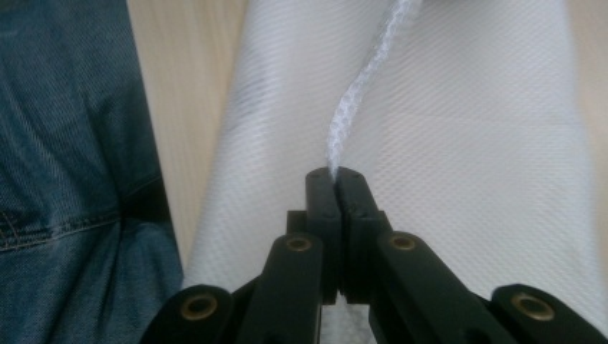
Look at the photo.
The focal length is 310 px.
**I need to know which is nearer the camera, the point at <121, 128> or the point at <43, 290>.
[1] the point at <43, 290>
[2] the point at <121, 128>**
[1] the point at <43, 290>

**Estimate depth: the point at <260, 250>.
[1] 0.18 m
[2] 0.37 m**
[1] 0.18 m

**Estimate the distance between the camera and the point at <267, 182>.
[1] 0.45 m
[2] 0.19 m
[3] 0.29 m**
[2] 0.19 m

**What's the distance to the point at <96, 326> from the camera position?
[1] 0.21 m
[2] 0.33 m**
[1] 0.21 m

